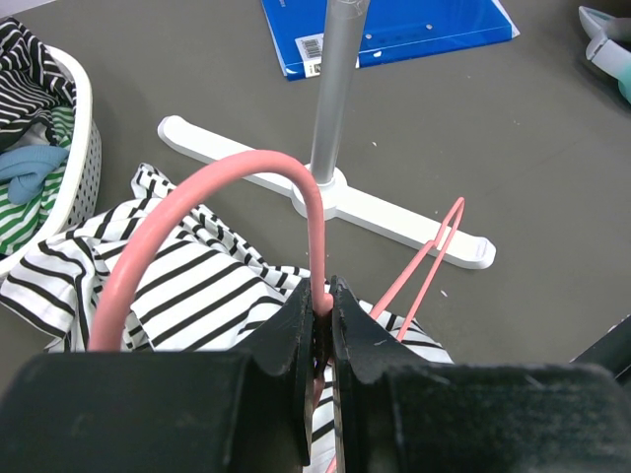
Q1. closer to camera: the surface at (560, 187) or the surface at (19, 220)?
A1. the surface at (19, 220)

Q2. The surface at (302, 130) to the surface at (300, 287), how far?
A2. Just about 349 millimeters.

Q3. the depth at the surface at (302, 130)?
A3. That's 449 millimeters.

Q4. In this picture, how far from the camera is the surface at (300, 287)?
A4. I'd say 130 millimeters.

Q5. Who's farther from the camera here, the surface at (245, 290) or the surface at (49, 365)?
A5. The surface at (245, 290) is further away.

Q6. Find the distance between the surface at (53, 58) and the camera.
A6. Close to 361 millimeters.

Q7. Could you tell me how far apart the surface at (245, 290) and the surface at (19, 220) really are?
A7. They're about 204 millimeters apart.

